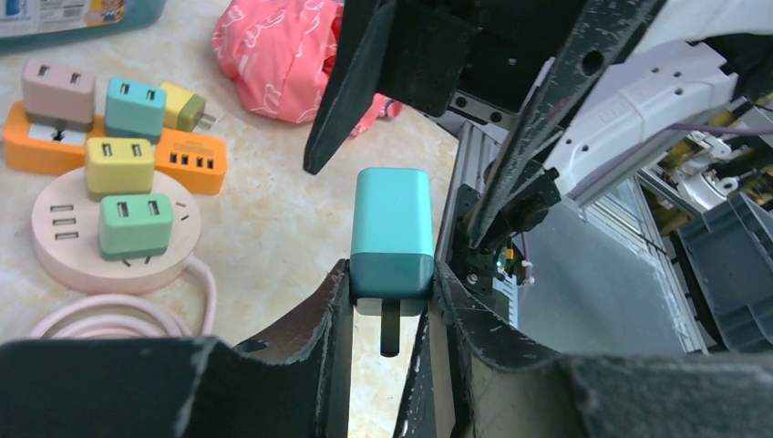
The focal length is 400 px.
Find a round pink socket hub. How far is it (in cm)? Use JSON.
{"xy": [69, 228], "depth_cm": 27.4}
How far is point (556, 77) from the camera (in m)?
0.145
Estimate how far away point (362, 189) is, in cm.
13.4
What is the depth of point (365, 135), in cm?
58.1
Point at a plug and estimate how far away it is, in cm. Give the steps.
Location: (392, 233)
Endpoints: (389, 356), (394, 168)
Apparent size = √((394 - 389)² + (356 - 168)²) = 188 px
Actual size ≈ 6.3 cm
Distance = focal length · actual size / apparent size = 400 · 6.3 / 188 = 13.4 cm
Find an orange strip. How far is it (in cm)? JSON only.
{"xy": [188, 163], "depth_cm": 35.6}
